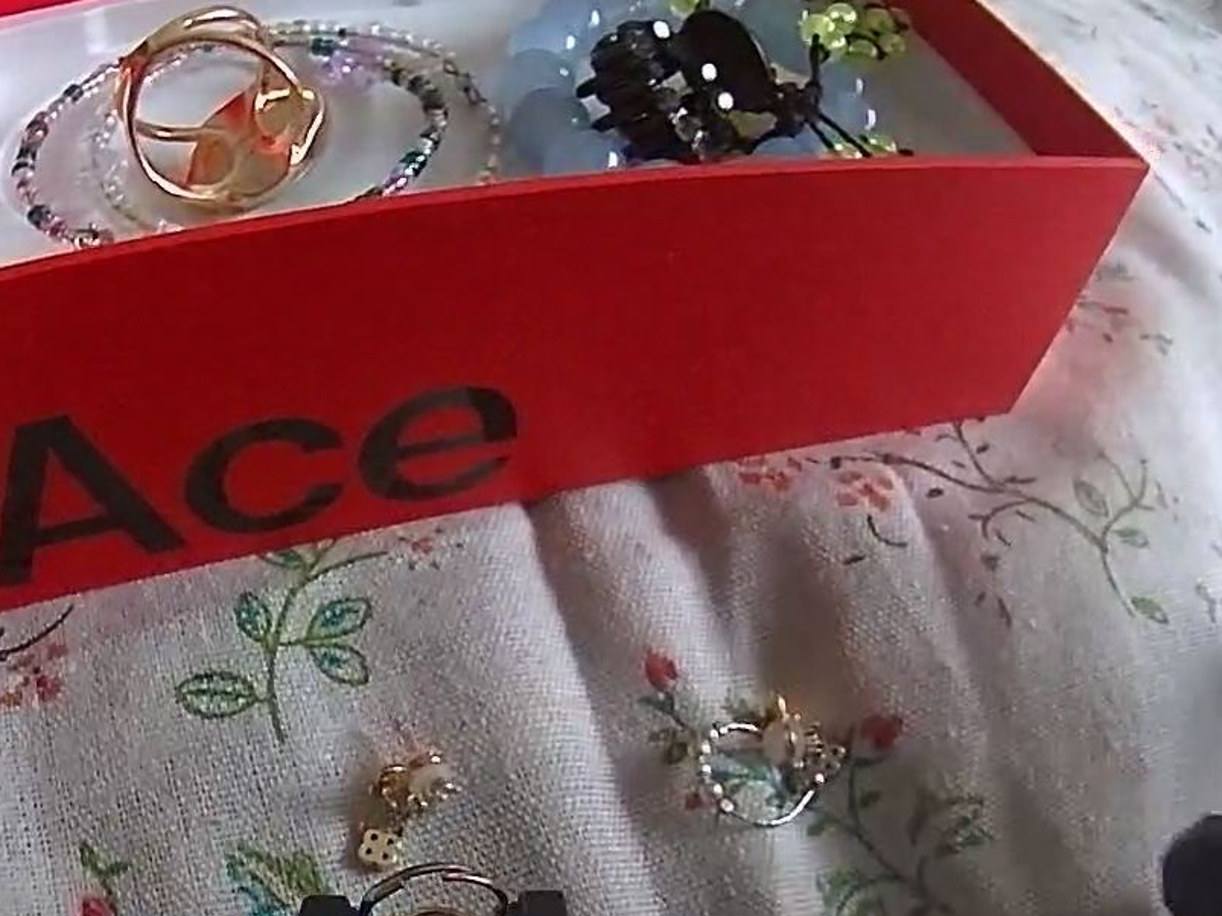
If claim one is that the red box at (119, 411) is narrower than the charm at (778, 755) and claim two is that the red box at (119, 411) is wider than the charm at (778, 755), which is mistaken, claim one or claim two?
claim one
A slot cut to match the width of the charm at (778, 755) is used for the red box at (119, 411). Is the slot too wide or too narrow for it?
too narrow
